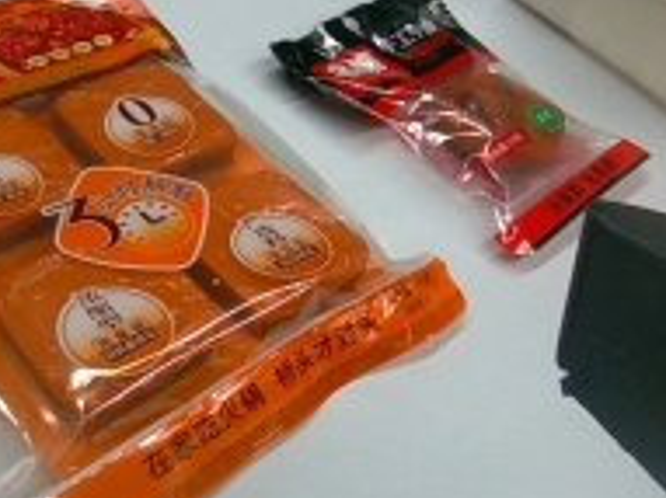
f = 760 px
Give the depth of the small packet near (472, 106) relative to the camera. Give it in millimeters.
Estimated at 358 mm.
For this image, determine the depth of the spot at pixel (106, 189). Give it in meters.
The camera is 0.268 m from the spot at pixel (106, 189).
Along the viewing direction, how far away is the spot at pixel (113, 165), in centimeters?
It's 27.8 cm away.
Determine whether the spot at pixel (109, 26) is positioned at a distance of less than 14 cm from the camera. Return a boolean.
false
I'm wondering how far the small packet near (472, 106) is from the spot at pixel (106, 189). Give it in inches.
6.9 in or so.
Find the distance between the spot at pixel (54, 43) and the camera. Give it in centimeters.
Roughly 33.7 cm from the viewpoint.
